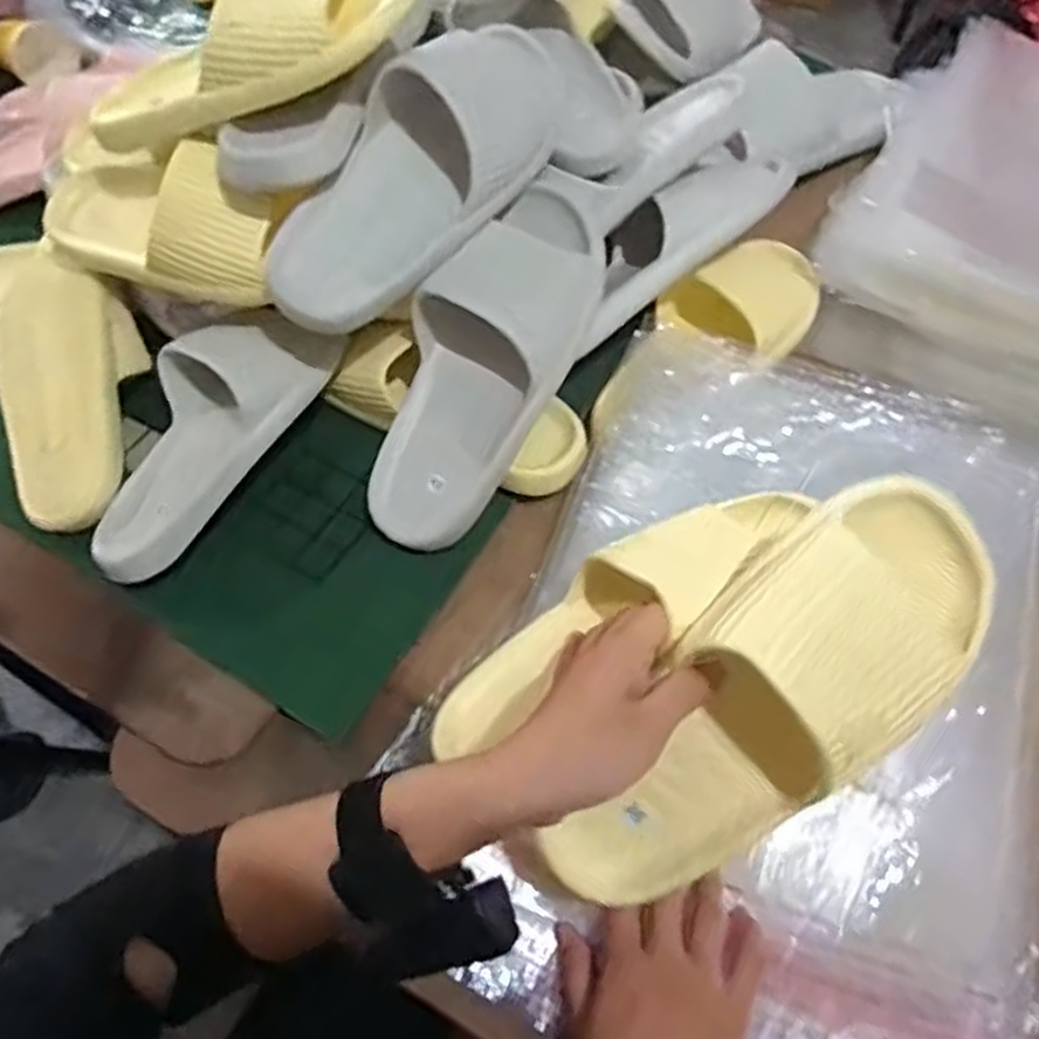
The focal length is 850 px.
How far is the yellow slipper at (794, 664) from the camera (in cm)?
38.7
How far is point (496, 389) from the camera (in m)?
0.57
